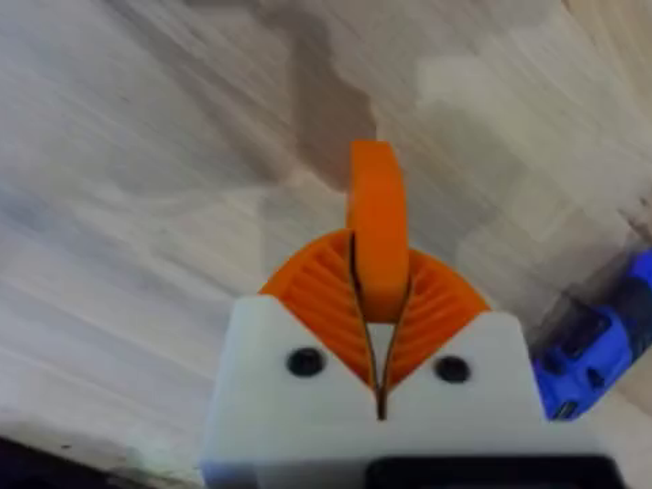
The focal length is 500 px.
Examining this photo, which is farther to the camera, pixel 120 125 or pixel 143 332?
pixel 143 332

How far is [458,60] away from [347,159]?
0.074 meters

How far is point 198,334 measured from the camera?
0.956ft

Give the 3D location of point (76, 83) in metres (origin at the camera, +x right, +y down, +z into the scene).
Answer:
(-0.109, -0.071, 0.228)

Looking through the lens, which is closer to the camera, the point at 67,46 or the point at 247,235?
the point at 67,46

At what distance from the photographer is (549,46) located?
0.242m

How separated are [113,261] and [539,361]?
10.44 inches

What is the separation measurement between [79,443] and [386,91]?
273 mm

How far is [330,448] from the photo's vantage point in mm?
107

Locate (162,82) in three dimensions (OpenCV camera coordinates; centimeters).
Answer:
(-7.4, -7.4, 23.2)

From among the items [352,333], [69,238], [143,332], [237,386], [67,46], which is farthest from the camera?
[143,332]

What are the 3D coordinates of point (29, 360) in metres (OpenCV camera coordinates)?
(-0.160, 0.063, 0.286)

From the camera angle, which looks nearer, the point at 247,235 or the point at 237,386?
the point at 237,386

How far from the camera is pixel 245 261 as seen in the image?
0.904ft

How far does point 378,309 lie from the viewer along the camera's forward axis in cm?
17.7

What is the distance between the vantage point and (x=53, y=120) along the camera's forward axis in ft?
0.769

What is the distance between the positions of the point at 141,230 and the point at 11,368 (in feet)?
0.362

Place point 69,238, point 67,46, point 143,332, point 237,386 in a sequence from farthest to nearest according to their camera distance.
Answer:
1. point 143,332
2. point 69,238
3. point 67,46
4. point 237,386

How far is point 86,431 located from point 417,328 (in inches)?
9.51

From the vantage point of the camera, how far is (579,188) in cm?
27.9

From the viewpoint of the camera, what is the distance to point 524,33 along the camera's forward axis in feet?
0.780

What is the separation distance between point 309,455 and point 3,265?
8.74 inches

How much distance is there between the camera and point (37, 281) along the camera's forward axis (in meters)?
0.267
